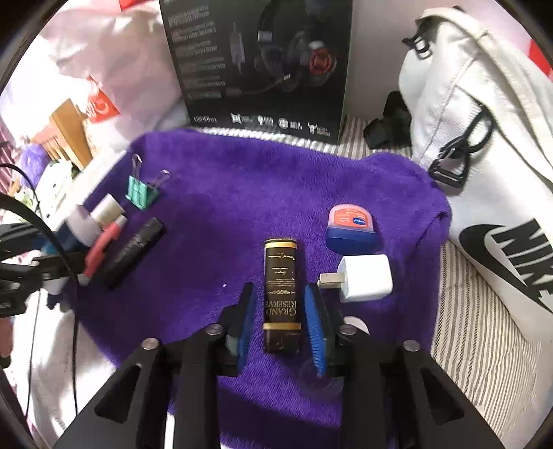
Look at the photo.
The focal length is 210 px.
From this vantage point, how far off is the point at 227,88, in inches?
Around 7.8 in.
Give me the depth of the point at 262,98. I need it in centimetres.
Looks like 20.1 cm.
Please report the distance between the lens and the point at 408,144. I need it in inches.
It's about 8.7 in away.
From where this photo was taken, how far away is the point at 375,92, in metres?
0.222 m from the camera.
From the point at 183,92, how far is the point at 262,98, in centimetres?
Close to 11.7 cm.
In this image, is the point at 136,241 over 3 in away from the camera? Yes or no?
Yes
